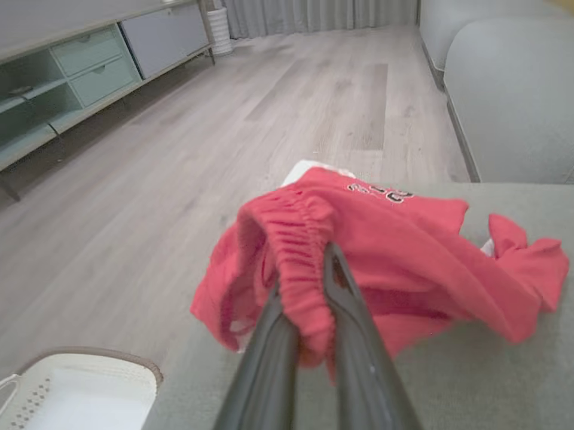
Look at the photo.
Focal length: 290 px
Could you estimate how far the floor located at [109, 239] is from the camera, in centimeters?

102.5 cm.

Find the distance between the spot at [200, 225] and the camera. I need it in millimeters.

997 mm.

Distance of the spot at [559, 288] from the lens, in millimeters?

197 mm.

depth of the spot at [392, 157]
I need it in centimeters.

110.2 cm.

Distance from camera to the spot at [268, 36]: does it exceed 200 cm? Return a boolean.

True

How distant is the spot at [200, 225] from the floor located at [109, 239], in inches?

12.3 in.

